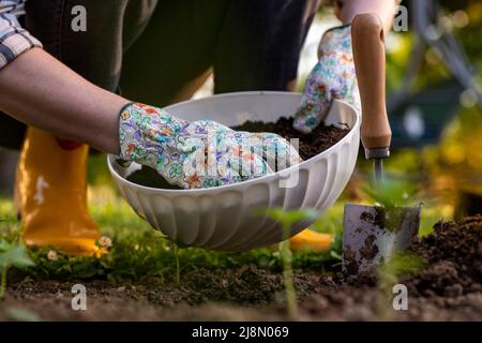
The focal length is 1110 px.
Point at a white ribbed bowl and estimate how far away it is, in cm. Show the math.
Location: (246, 197)
Edge pixels: (141, 217), (358, 139)
Size in the image = sqrt((358 - 141)^2 + (217 - 139)^2) = 231 px
Physical size: about 25.8 cm
Depth = focal length * physical size / size in the image = 1110 * 25.8 / 231 = 124.0 cm
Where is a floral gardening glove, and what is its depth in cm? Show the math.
Location: (198, 148)
Edge pixels: (119, 133), (299, 161)
Size in the image = sqrt((299 - 119)^2 + (161 - 133)^2) = 182 px
Physical size: about 20.1 cm
Depth = focal length * physical size / size in the image = 1110 * 20.1 / 182 = 122.6 cm
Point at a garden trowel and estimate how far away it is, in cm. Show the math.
Location: (375, 134)
Edge pixels: (371, 14), (375, 265)
Size in the image = sqrt((375 - 371)^2 + (265 - 14)^2) = 251 px
Physical size: about 28.5 cm
Depth = focal length * physical size / size in the image = 1110 * 28.5 / 251 = 126.0 cm
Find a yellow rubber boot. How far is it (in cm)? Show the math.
Location: (55, 194)
Edge pixels: (40, 130), (68, 252)
Size in the image = sqrt((68 - 40)^2 + (252 - 130)^2) = 125 px
Physical size: about 18.7 cm
Depth = focal length * physical size / size in the image = 1110 * 18.7 / 125 = 166.1 cm
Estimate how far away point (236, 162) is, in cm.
120.6
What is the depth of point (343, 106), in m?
1.37
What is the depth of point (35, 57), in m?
1.23
